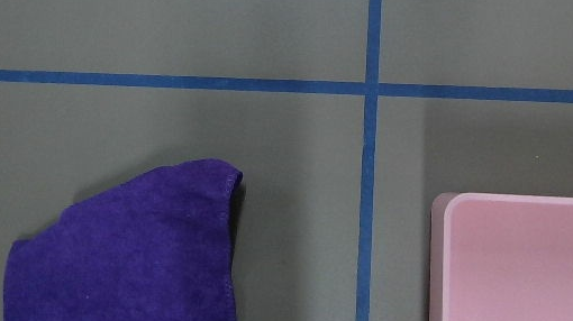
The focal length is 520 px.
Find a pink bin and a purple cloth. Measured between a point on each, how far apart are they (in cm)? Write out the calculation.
Pink bin: at (543, 283), depth ≈ 38.2 cm
Purple cloth: at (121, 286), depth ≈ 41.0 cm
Offset in the image plane ≈ 32.0 cm
Depth offset = 41.0 - 38.2 = 2.8 cm
Distance = √(offset in the image plane² + depth offset²) = √(32.0² + 2.8²) = 32.1 cm
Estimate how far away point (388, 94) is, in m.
0.41
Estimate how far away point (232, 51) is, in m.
0.43
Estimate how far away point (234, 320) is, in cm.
40.5
